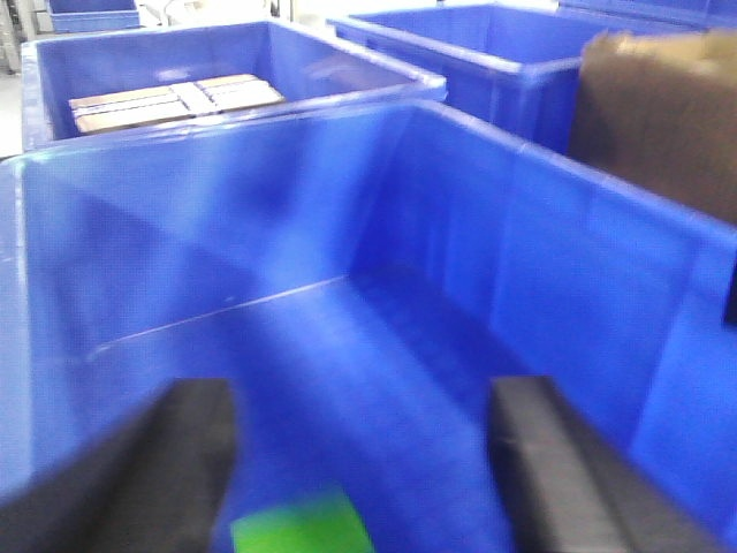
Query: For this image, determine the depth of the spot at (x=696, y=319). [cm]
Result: 29.4 centimeters
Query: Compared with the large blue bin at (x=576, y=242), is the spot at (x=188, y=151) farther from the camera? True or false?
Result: true
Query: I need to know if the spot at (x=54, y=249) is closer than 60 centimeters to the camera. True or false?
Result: true
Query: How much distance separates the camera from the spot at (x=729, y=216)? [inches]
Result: 18.3 inches
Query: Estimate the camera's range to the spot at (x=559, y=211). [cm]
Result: 36.4 centimeters
